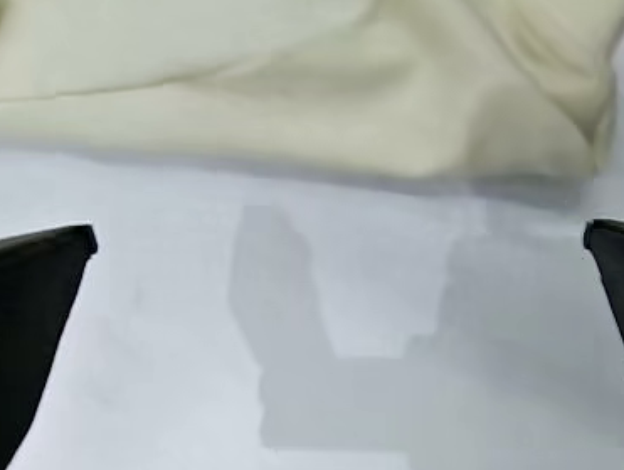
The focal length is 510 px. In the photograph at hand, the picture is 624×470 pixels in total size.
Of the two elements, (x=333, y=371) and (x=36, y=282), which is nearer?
(x=36, y=282)

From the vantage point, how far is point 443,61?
0.142 m

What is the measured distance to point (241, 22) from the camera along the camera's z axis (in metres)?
0.154

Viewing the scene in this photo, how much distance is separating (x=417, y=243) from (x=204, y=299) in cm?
6.5

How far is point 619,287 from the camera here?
3.25 inches

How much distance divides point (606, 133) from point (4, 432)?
0.153 meters

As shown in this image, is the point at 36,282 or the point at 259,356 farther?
the point at 259,356

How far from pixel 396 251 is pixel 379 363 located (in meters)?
0.032

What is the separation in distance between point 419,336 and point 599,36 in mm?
100

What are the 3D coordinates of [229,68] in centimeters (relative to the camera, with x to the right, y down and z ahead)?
(-2.4, -4.9, 15.4)

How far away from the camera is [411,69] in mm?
144

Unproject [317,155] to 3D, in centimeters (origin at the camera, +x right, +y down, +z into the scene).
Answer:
(0.2, -2.3, 15.0)

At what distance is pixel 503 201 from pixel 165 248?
100mm

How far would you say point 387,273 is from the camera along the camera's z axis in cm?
14.5

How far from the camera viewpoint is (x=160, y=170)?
0.162 metres

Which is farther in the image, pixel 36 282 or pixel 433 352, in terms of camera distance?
pixel 433 352

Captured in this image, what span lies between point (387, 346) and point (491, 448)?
39 mm

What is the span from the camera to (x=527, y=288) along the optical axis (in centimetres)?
13.7

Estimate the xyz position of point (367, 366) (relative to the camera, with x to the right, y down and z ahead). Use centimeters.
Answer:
(1.6, 3.7, 14.3)

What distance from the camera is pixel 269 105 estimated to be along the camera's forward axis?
153mm

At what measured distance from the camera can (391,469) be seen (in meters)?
0.138
